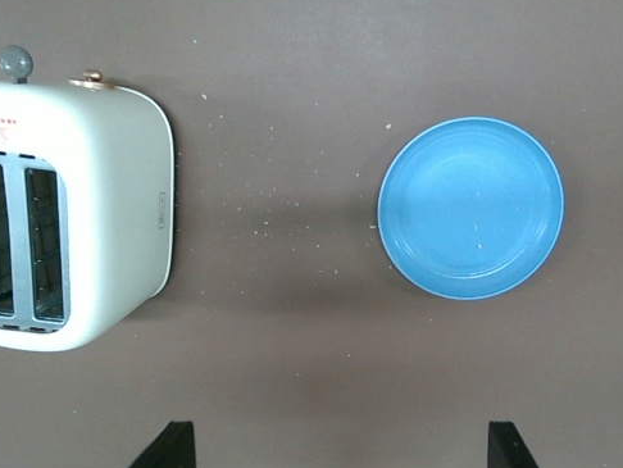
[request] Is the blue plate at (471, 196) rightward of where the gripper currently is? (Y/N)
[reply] Y
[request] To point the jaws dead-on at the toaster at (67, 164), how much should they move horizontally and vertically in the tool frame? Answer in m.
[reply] 0.23 metres left / 0.10 metres up
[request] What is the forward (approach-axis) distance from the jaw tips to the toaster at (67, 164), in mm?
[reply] about 224 millimetres
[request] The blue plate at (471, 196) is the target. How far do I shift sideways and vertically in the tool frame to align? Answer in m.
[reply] 0.12 metres right / 0.08 metres up
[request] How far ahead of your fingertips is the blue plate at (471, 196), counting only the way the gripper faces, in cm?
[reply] about 39 centimetres
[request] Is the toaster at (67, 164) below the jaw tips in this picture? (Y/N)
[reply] N
